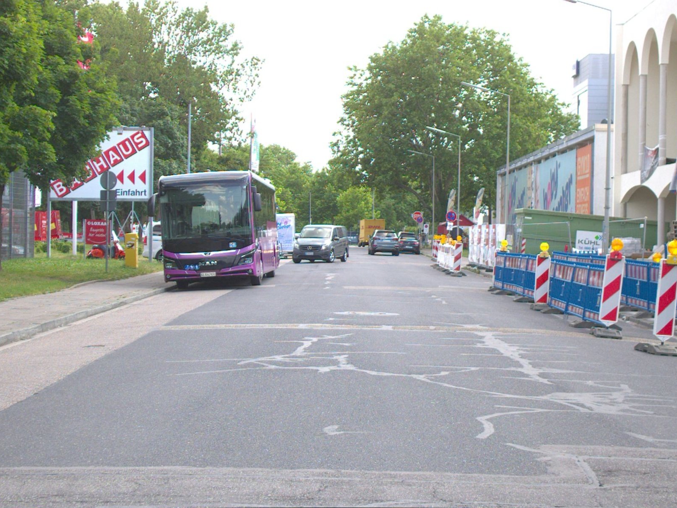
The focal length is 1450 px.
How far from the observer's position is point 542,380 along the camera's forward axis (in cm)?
1511

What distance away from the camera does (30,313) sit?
25.2 meters

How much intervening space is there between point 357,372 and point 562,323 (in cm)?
1052

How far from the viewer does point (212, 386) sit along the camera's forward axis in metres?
14.1

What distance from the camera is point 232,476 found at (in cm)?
899

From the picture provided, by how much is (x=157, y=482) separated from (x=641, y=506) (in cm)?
286

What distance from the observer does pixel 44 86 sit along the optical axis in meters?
33.9

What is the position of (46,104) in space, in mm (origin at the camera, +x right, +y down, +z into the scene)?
(-6845, -3477, 33943)

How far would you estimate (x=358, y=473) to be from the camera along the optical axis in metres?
9.21

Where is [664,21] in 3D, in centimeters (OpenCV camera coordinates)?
(1435, -1017, 6410)

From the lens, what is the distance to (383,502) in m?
8.31

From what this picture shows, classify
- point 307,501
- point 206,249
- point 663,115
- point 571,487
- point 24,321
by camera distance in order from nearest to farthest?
point 307,501
point 571,487
point 24,321
point 206,249
point 663,115

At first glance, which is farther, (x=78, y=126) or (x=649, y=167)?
(x=649, y=167)

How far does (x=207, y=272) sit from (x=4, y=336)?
1903 centimetres

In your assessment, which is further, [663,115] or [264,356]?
[663,115]

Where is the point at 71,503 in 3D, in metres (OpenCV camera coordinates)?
(-1.49, 1.38, 8.07)

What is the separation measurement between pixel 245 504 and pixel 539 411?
5.28 m

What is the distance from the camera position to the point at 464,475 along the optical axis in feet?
30.4

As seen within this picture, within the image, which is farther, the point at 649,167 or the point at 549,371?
the point at 649,167

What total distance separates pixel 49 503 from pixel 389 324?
15.0 metres

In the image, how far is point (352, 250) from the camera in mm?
70814

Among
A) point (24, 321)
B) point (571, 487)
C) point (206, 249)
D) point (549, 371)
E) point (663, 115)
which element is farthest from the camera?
point (663, 115)

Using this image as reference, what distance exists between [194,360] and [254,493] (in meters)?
8.44
